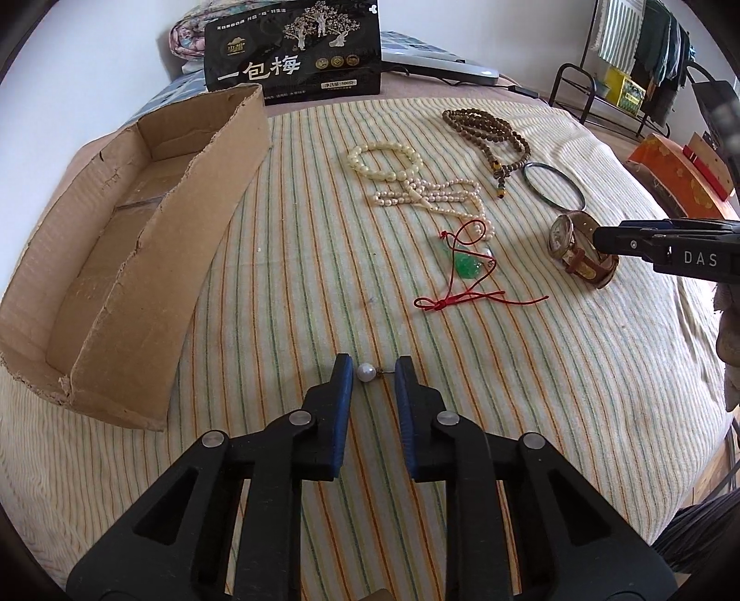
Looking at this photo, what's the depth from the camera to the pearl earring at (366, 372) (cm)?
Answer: The pearl earring at (366, 372) sits about 12.1 centimetres away.
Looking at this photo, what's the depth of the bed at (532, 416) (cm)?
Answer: The bed at (532, 416) sits about 11.1 centimetres away.
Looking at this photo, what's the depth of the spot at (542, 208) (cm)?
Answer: The spot at (542, 208) sits about 19.1 centimetres away.
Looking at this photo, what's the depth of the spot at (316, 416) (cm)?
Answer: The spot at (316, 416) sits about 7.9 centimetres away.
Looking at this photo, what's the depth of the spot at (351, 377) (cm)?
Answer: The spot at (351, 377) sits about 10.7 centimetres away.
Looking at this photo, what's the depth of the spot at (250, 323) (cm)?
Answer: The spot at (250, 323) sits about 13.4 centimetres away.
